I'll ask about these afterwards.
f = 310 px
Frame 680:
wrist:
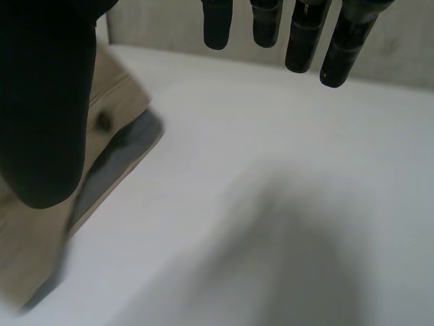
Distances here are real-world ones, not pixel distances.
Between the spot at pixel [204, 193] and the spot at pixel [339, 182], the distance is 17 centimetres.
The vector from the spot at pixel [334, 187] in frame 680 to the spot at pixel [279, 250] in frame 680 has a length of 12 centimetres.
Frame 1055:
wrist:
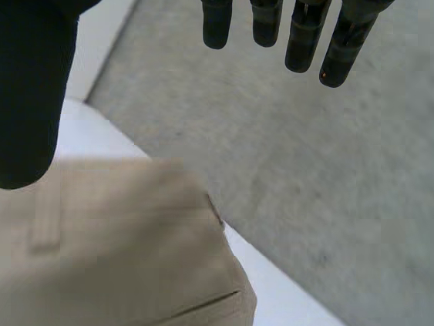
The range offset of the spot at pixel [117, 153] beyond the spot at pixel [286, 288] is 14 centimetres.
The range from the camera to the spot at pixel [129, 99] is 84 centimetres.
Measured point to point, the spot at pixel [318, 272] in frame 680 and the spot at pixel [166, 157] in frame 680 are 25 centimetres apart.
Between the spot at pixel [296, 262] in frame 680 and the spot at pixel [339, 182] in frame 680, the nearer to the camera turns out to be the spot at pixel [296, 262] in frame 680.
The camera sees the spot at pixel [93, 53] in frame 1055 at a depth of 85 centimetres.
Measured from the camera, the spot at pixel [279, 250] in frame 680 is 32 centimetres away.
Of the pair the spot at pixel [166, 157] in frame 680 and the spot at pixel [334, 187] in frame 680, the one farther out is the spot at pixel [166, 157] in frame 680.
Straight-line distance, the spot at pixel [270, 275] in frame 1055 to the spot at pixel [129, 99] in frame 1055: 58 centimetres.
